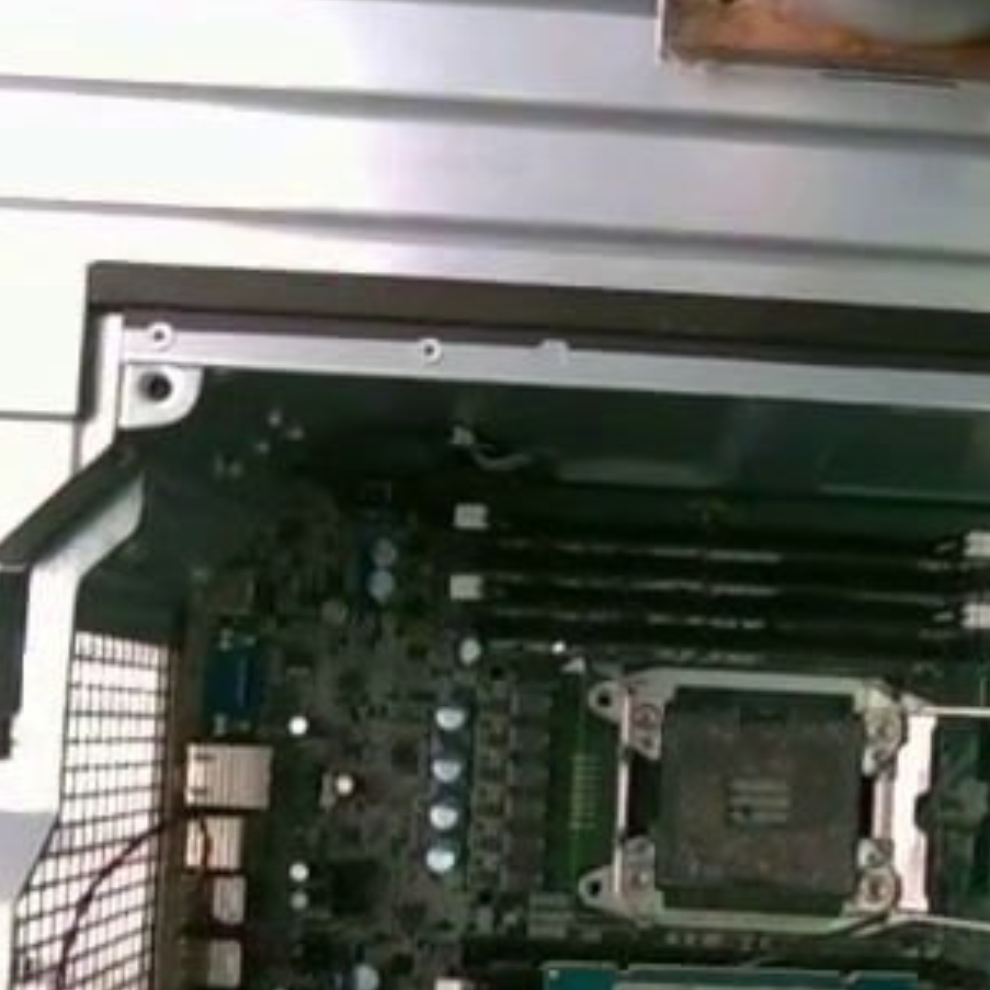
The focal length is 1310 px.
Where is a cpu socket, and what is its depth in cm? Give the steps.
Pixel: (767, 787)
Endpoints: (618, 793), (916, 809)
Size in pixels = sqrt((916 - 618)^2 + (809 - 793)^2) = 298 px
Physical size ≈ 8.7 cm
Distance = focal length * physical size / size in pixels = 1310 * 8.7 / 298 = 38.2 cm
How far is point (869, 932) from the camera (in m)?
0.386
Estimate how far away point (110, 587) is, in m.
0.287
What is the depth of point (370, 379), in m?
0.245
